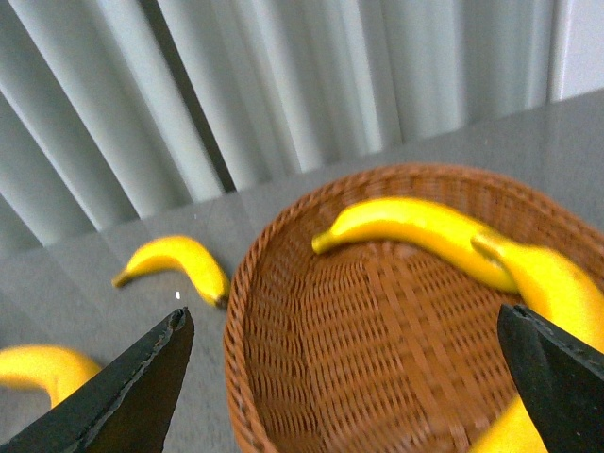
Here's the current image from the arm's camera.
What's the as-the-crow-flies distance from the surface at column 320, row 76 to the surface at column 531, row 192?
about 37.1 cm
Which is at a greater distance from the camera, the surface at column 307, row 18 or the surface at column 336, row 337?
the surface at column 307, row 18
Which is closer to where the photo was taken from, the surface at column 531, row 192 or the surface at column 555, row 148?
the surface at column 531, row 192
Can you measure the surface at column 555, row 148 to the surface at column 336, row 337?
about 37.7 cm
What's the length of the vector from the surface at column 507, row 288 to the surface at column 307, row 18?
about 44.0 cm
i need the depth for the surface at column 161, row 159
about 62.8 cm
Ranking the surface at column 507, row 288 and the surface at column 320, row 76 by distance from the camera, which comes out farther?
the surface at column 320, row 76
